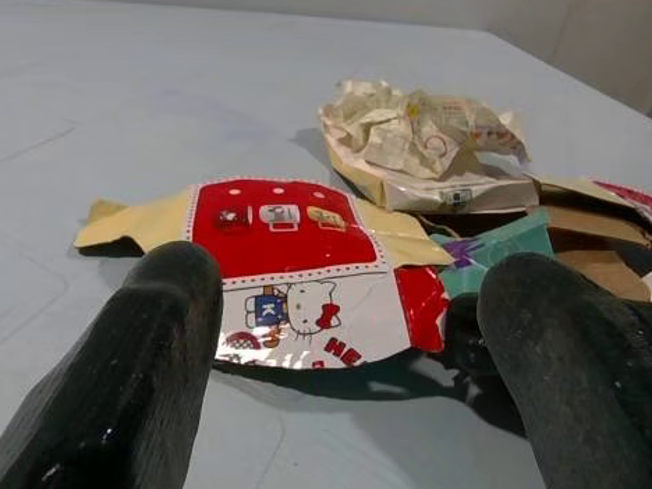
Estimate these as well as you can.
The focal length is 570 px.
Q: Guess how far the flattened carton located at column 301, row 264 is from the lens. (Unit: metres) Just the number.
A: 0.236
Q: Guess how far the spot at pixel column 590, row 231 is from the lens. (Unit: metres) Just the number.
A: 0.286
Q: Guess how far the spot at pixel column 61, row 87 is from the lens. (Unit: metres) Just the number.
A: 0.433
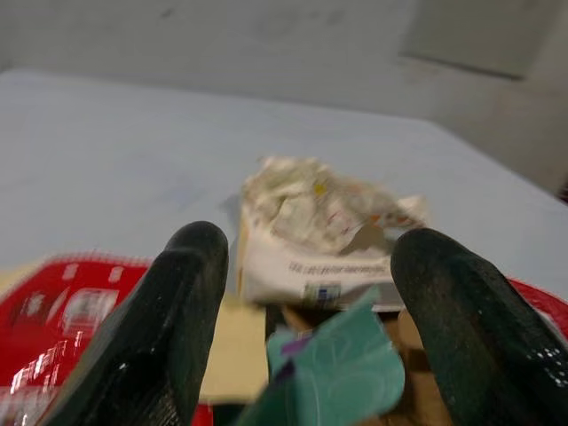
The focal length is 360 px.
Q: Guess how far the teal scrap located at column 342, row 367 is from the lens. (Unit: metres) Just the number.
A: 0.106
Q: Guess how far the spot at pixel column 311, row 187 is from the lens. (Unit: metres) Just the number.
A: 0.260
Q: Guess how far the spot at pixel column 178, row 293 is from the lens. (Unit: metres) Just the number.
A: 0.066
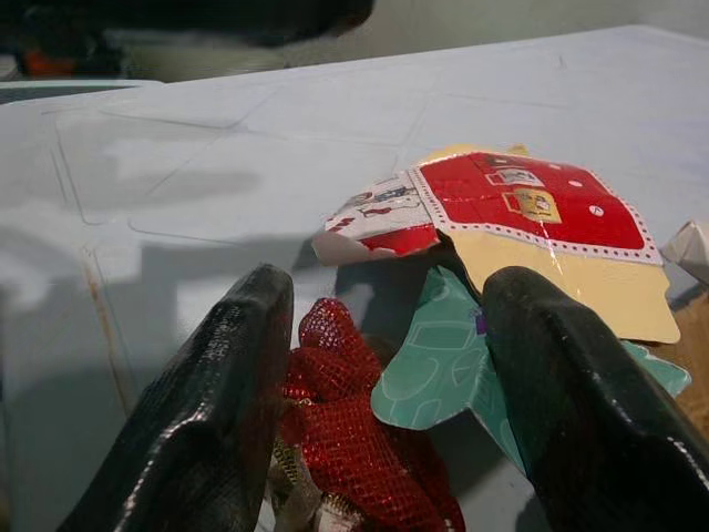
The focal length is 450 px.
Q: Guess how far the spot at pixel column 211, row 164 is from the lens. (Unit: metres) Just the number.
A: 0.251
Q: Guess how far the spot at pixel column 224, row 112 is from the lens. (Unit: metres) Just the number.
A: 0.305
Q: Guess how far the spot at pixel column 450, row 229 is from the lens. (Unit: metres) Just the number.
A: 0.146
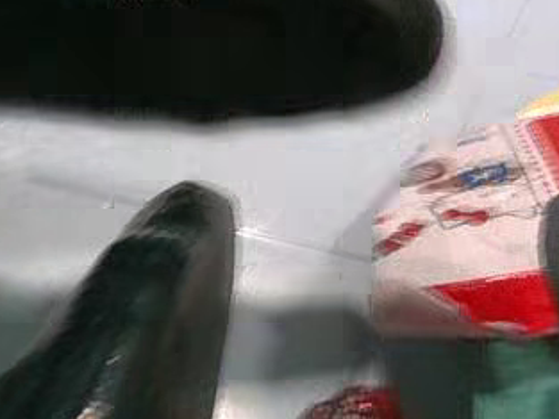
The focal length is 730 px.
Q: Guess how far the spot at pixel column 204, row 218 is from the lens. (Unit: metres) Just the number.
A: 0.090
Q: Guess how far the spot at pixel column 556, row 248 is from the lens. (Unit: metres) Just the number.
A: 0.100
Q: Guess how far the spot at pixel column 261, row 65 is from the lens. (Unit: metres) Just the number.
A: 0.075
